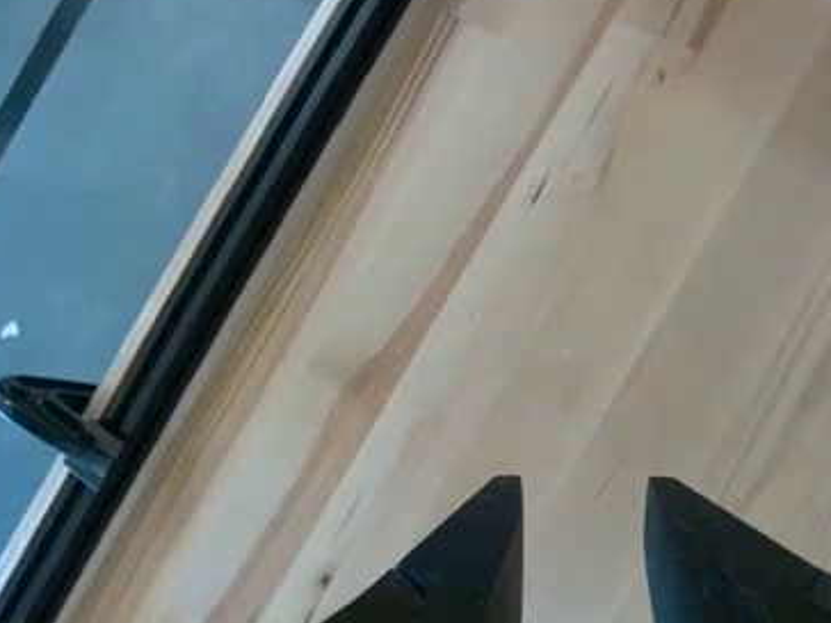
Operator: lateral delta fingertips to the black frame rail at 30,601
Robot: left by 24.8 centimeters
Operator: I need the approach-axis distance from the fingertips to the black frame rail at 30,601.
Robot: 19.6 centimeters
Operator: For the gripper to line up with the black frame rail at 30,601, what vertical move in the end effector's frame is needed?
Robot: down by 16.3 centimeters
